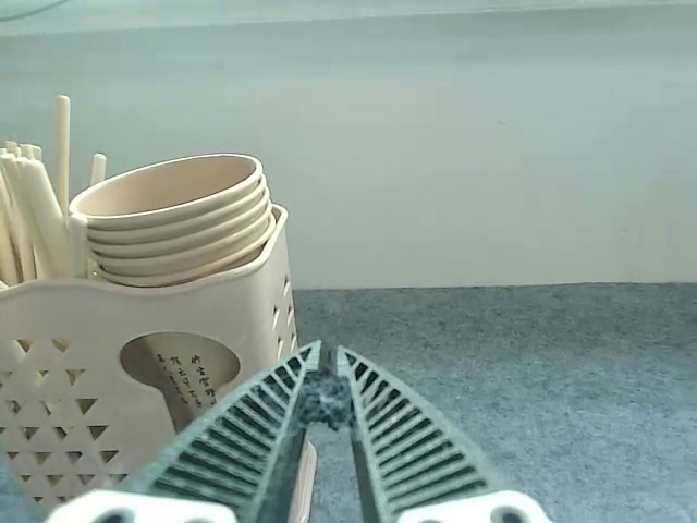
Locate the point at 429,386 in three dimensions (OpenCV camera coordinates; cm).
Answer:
(5.0, 8.9, 35.3)

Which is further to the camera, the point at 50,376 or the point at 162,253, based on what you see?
the point at 50,376

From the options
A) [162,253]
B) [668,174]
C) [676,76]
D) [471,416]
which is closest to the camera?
[162,253]

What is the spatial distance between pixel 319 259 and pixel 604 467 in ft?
0.962

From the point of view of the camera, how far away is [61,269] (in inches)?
7.35

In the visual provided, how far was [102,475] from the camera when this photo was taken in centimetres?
23.1

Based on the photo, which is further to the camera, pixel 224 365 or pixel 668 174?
pixel 668 174

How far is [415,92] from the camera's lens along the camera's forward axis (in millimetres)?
404

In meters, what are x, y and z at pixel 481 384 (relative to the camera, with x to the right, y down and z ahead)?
(0.087, 0.087, 0.352)

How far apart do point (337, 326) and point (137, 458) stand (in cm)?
22.3

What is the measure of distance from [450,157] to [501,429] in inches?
9.02

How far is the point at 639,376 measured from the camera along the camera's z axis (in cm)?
35.1

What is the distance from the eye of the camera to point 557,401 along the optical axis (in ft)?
1.093

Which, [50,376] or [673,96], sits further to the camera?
[673,96]

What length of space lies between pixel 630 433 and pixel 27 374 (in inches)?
12.85

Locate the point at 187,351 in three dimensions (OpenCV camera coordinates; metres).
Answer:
(-0.070, 0.036, 0.200)

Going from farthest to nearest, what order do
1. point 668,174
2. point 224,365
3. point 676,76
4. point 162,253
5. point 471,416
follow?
1. point 668,174
2. point 676,76
3. point 471,416
4. point 224,365
5. point 162,253

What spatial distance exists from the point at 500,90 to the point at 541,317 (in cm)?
19.4

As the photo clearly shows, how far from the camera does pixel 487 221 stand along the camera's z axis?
45.2 centimetres

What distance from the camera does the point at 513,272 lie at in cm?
47.2

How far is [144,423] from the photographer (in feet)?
0.703

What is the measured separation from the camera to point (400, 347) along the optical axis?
15.62 inches

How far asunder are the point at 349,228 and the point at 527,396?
0.216 m
